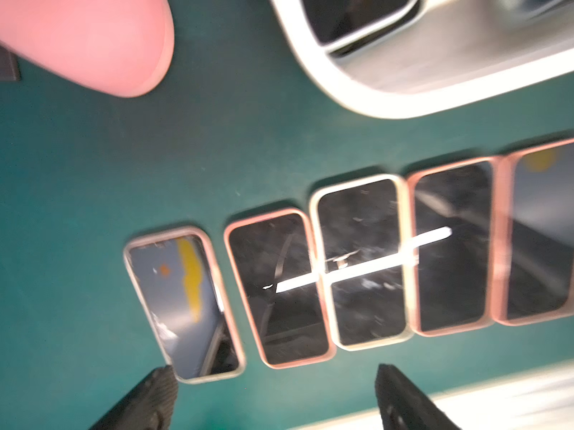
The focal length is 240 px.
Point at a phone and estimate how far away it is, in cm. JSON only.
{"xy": [172, 266], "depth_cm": 22.8}
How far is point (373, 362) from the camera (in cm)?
25.8
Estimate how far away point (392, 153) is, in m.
0.196
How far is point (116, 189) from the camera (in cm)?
21.1
